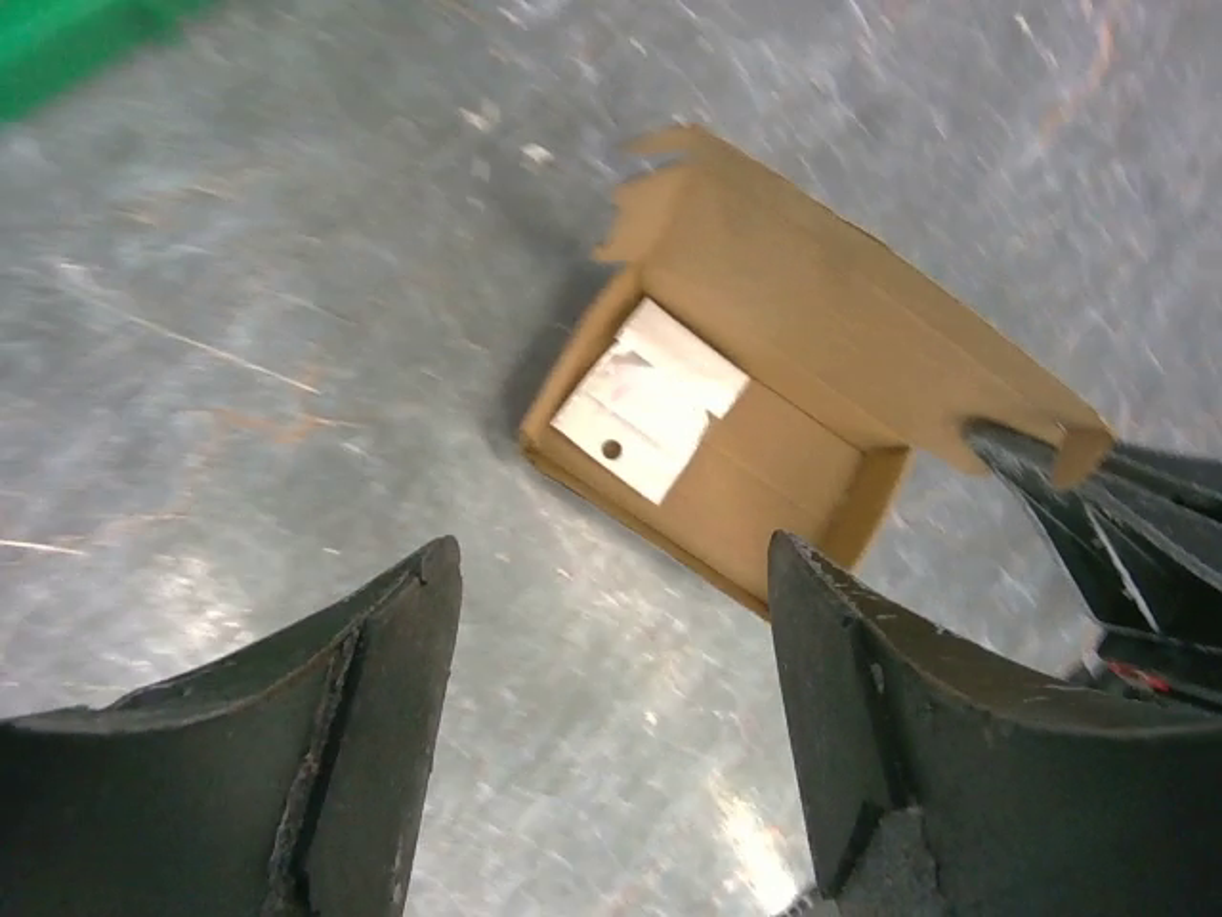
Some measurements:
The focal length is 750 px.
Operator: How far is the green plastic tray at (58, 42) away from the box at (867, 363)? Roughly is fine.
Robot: 24 cm.
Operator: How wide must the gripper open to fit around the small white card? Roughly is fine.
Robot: 5 cm.
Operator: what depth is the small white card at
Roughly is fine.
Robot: 30 cm.
